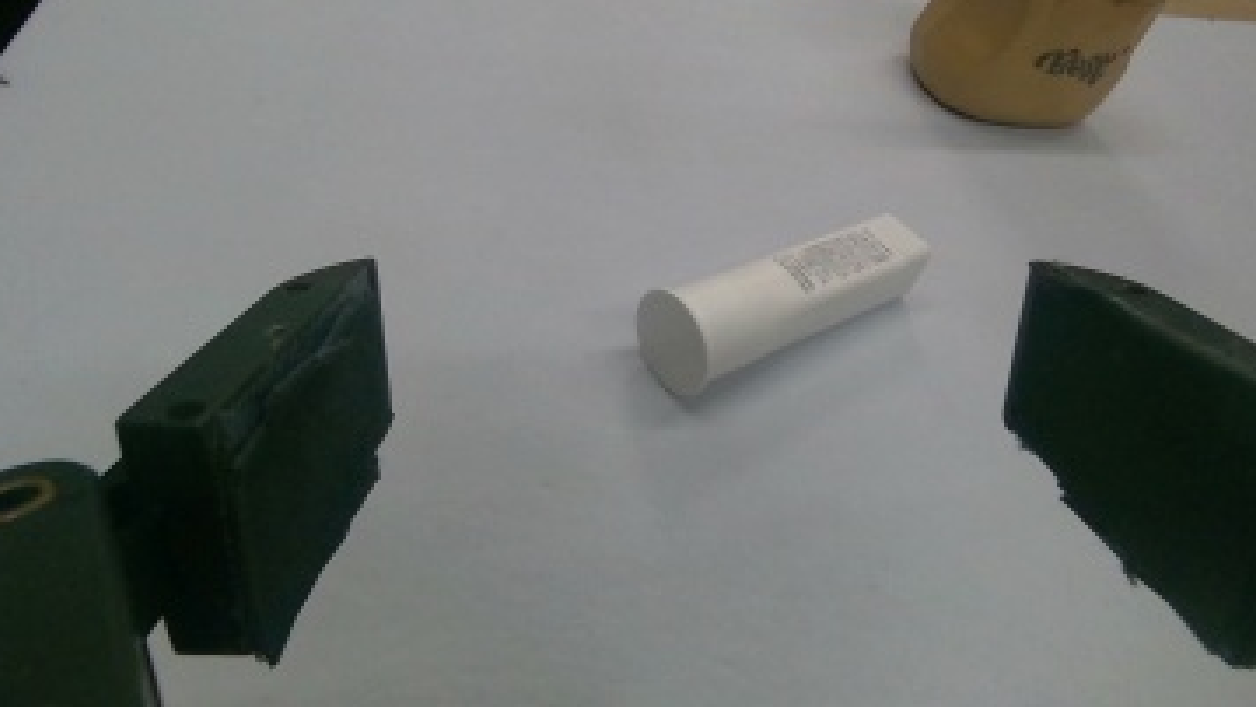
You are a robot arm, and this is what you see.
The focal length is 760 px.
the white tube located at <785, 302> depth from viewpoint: 19.0 cm
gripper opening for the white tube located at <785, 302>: 2.3 cm
